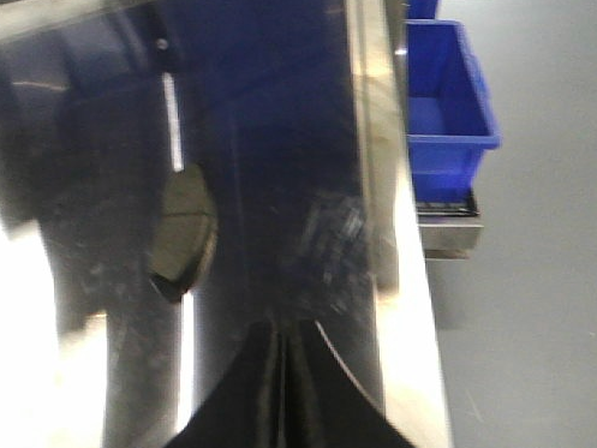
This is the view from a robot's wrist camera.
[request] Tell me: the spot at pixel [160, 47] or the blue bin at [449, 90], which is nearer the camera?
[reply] the spot at pixel [160, 47]
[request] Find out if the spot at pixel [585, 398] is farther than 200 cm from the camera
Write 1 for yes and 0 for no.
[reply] 0
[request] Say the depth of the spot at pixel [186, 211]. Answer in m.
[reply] 0.387 m
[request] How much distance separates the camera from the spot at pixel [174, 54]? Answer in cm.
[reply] 51.4 cm
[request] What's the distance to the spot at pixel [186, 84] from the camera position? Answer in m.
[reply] 0.485 m
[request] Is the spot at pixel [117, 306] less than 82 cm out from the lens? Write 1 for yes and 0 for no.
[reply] 1
